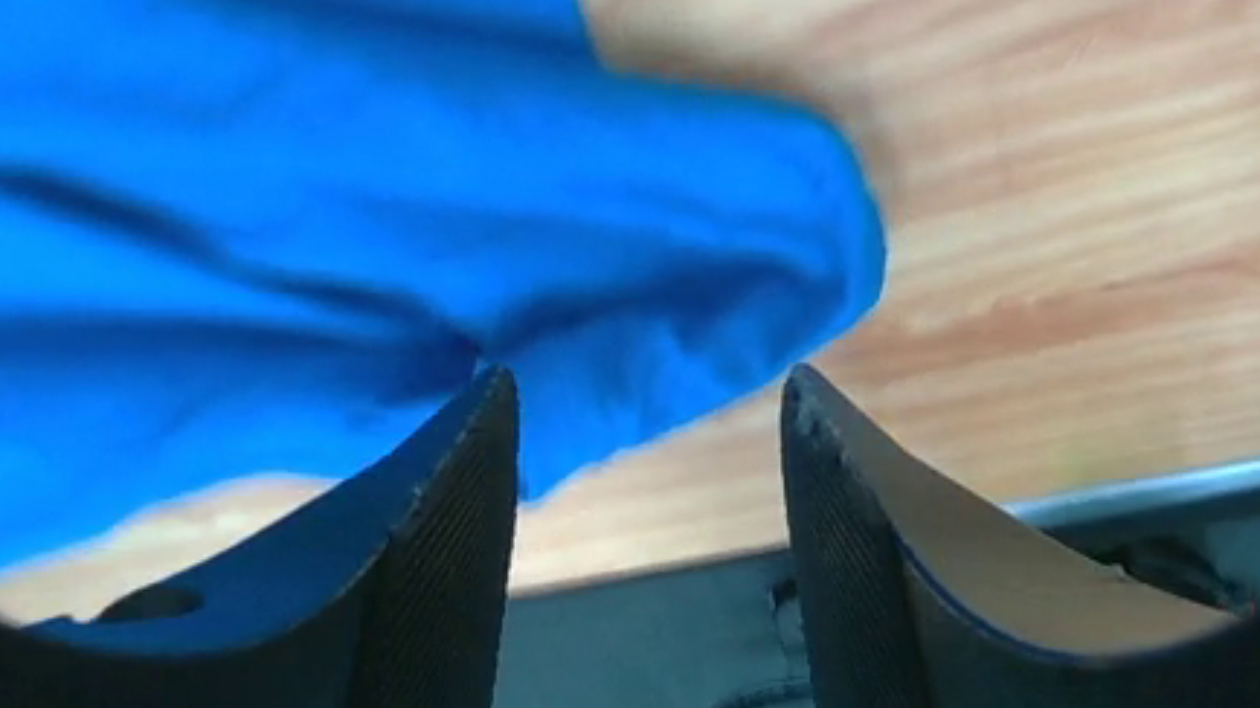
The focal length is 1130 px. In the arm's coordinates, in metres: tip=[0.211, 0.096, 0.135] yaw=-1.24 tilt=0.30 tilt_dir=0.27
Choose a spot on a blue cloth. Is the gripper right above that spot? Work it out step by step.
Blue cloth: at (158, 210)
Where the gripper would land: (645, 66)
Gap right in the picture: about -0.110 m
Gap up in the picture: about -0.032 m
Picture right, in the arm's axes = (cos(yaw), sin(yaw)) = (cos(-1.24), sin(-1.24)) = (0.325, -0.946)
Picture up, in the arm's axes = (-sin(yaw), cos(yaw)) = (0.946, 0.325)
Move = gap right * picture right + gap up * picture up = -0.110 * (0.325, -0.946) + (-0.032) * (0.946, 0.325) = (-0.066, 0.094) m
New position = tip + move = (0.211, 0.096) + (-0.066, 0.094) = (0.145, 0.190) m
Length of the move = sqrt((-0.066)^2 + 0.094^2) = 0.115 m
Lined up (within 0.02 m)? 0.115 >= 0.02, so no
